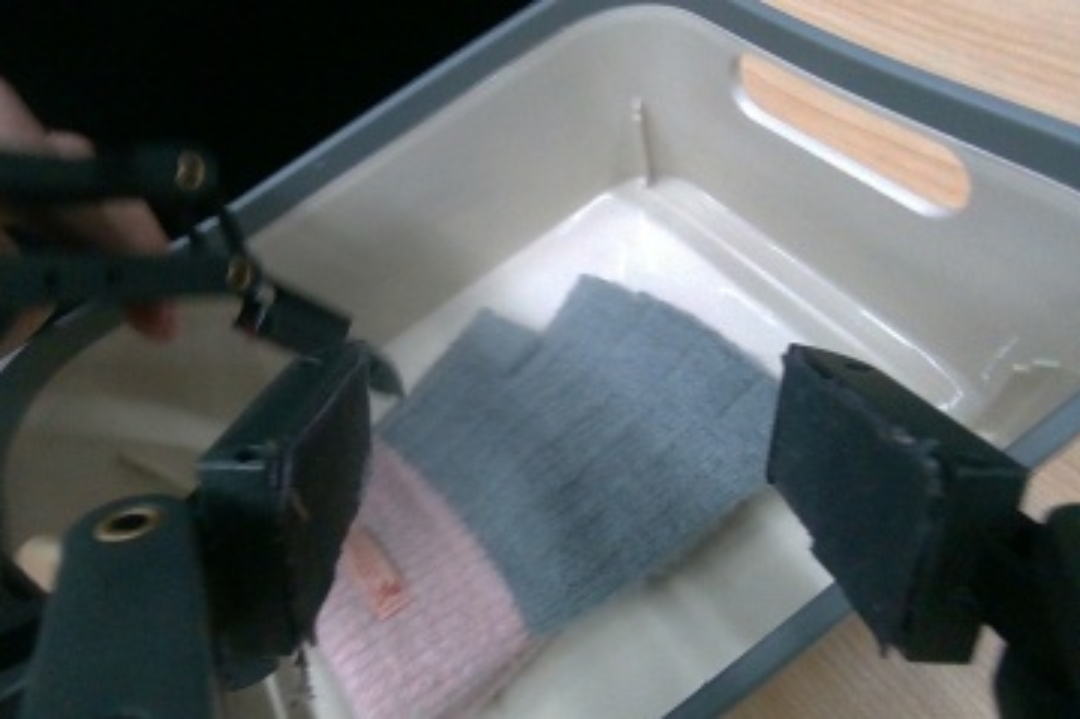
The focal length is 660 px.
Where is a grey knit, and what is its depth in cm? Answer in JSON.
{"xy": [582, 431], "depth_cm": 19.8}
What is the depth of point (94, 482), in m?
0.22
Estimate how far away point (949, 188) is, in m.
0.19
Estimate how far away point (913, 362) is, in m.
0.20
